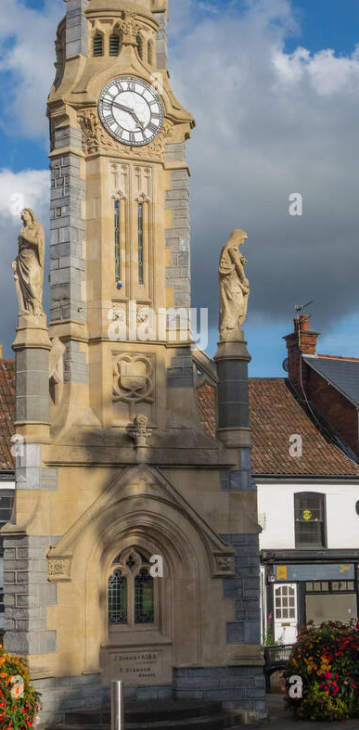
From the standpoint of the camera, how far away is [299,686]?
15764mm

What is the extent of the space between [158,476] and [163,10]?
8.27 m

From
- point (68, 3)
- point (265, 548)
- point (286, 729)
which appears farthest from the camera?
point (265, 548)

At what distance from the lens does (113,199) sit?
56.3 ft

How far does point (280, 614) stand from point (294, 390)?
8.14m

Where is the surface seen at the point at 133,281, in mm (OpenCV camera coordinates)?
(-762, -1369, 17150)

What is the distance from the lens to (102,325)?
1670 cm

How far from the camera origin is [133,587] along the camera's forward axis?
53.5 ft

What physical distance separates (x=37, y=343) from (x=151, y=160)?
154 inches

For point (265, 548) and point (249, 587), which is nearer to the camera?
point (249, 587)

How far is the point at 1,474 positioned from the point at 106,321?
1169cm

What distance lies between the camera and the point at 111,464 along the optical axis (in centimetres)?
1607

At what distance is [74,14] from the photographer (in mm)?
17725

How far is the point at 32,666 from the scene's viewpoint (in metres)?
14.9

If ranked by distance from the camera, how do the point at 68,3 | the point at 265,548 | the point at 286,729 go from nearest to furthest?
the point at 286,729 < the point at 68,3 < the point at 265,548

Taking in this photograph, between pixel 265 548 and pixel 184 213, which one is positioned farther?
pixel 265 548

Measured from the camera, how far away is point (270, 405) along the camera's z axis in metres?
33.1

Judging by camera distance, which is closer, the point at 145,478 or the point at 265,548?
the point at 145,478

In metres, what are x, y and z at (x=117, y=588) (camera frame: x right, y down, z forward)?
(-0.97, 3.47, 16.22)

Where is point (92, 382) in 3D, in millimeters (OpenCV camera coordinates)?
(-1400, 283, 16755)

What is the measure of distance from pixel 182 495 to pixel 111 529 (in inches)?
51.4

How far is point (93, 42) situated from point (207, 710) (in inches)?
436

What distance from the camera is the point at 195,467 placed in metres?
16.7
